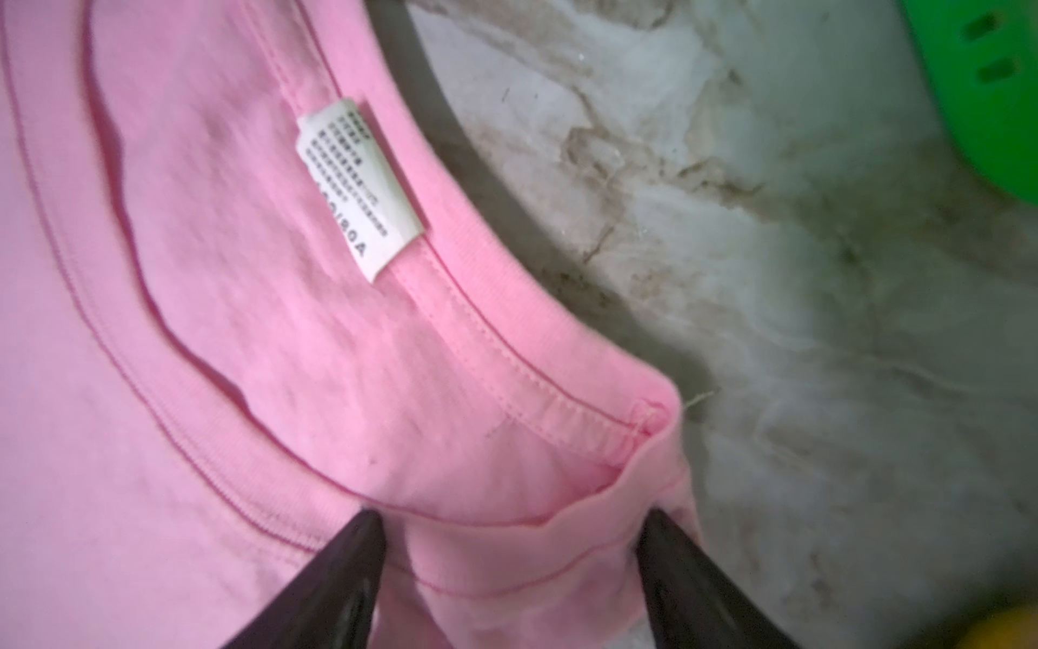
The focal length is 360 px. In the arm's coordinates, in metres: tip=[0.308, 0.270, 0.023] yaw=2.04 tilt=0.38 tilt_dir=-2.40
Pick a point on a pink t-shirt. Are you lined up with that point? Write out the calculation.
Pink t-shirt: at (235, 395)
Going straight down, the gripper lands at: (513, 530)
Offset right in the image ~ -0.070 m
Offset up in the image ~ 0.033 m
Image right, in the arm's axes = (cos(yaw), sin(yaw)) = (cos(2.04), sin(2.04)) = (-0.452, 0.892)
Image up, in the arm's axes = (-sin(yaw), cos(yaw)) = (-0.892, -0.452)
Move = offset right * image right + offset up * image up = -0.070 * (-0.452, 0.892) + 0.033 * (-0.892, -0.452) = (0.002, -0.077) m
New position = tip + move = (0.308, 0.270) + (0.002, -0.077) = (0.310, 0.193) m
Distance to move = sqrt(0.002**2 + (-0.077)**2) = 0.077 m
Lined up (within 0.02 m)? 0.077 >= 0.02, so no
